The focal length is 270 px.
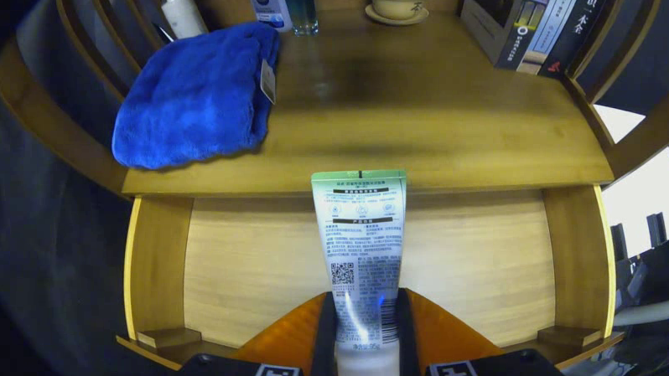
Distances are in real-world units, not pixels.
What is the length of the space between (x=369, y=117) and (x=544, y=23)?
0.783 ft

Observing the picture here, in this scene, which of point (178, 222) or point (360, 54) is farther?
point (178, 222)

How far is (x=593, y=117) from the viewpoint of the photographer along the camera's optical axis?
19.9 centimetres

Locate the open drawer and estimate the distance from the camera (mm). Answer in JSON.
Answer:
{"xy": [241, 261], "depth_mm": 332}

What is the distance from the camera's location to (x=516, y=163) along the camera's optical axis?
21.2 cm

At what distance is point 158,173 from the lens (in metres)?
0.257

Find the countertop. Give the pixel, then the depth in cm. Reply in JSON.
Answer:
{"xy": [426, 119], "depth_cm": 24.3}

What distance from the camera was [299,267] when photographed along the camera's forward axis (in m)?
0.321

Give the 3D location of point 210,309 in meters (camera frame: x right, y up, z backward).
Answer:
(-0.175, -0.188, -0.315)

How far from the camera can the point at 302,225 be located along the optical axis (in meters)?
0.340

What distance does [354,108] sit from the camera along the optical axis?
0.258 meters

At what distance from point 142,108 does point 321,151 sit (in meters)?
0.199

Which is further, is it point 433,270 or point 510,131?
point 433,270

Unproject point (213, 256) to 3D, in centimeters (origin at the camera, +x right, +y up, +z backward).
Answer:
(-16.8, -10.6, -34.0)

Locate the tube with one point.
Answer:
[360,244]

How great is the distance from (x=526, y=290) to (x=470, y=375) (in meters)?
0.326

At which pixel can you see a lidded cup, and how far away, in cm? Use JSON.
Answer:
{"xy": [397, 0], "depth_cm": 25.8}

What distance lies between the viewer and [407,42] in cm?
30.0

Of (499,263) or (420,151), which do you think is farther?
(499,263)

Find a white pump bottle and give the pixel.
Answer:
(179, 6)

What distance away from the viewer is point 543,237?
29.3cm

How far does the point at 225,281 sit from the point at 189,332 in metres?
0.118
